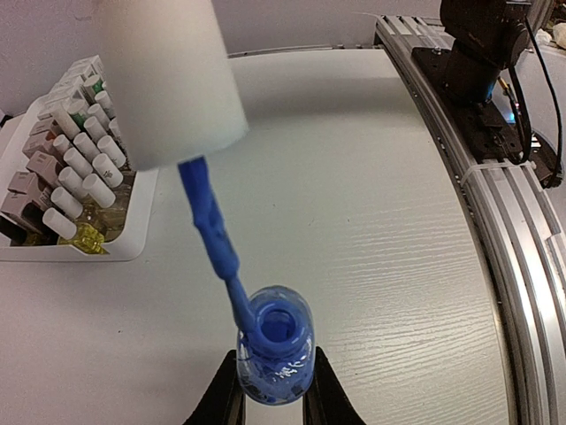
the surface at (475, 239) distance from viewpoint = 22.8 centimetres
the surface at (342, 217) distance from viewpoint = 25.2 centimetres
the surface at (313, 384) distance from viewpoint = 7.0 centimetres
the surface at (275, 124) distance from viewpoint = 31.6 centimetres
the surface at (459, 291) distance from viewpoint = 20.7 centimetres
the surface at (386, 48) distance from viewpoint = 39.8 centimetres
